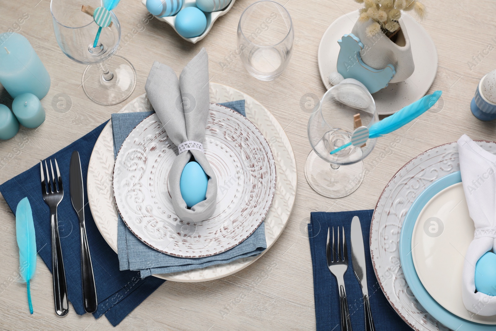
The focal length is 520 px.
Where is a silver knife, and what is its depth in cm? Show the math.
Pixel: (85, 248)
Edges: (73, 152), (91, 311)
Apparent size = √((91 - 73)² + (311 - 152)²) = 160 px
Physical size ≈ 22.3 cm
Distance from the camera = focal length · physical size / apparent size = 520 · 22.3 / 160 = 72.5 cm
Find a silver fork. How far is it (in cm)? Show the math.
Pixel: (57, 261)
Edges: (50, 160), (62, 315)
Apparent size = √((62 - 50)² + (315 - 160)²) = 155 px
Physical size ≈ 21.4 cm
Distance from the camera = focal length · physical size / apparent size = 520 · 21.4 / 155 = 71.8 cm
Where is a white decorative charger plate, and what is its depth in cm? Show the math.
Pixel: (272, 216)
Edges: (88, 193), (295, 171)
Apparent size = √((295 - 88)² + (193 - 171)²) = 208 px
Physical size ≈ 28.8 cm
Distance from the camera = focal length · physical size / apparent size = 520 · 28.8 / 208 = 72.0 cm
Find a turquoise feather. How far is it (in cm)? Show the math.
Pixel: (26, 243)
Edges: (23, 199), (31, 313)
Apparent size = √((31 - 23)² + (313 - 199)²) = 114 px
Physical size ≈ 15.9 cm
Distance from the camera = focal length · physical size / apparent size = 520 · 15.9 / 114 = 72.5 cm
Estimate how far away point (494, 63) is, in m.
0.794
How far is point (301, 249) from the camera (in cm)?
74.0
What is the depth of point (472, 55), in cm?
79.6
